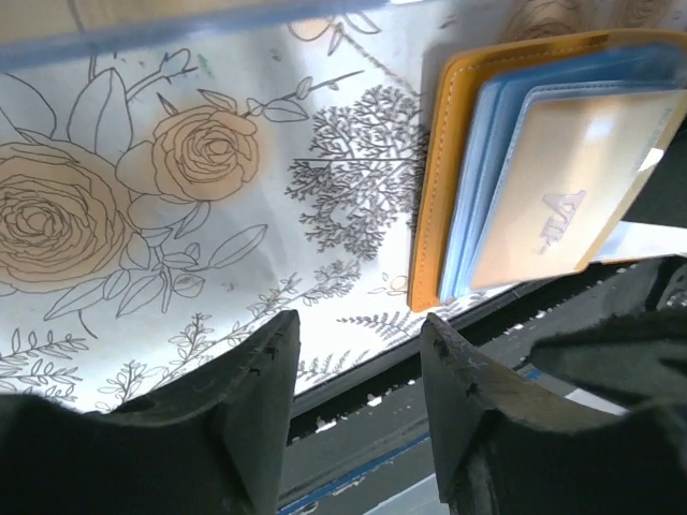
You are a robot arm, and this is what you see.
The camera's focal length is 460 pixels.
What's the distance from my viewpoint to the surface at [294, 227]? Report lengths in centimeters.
14.3 cm
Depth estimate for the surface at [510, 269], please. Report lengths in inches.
7.1 in
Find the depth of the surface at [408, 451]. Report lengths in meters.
0.269 m
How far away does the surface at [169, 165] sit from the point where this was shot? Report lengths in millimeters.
116 mm
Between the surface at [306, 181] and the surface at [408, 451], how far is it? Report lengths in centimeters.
19.7 cm
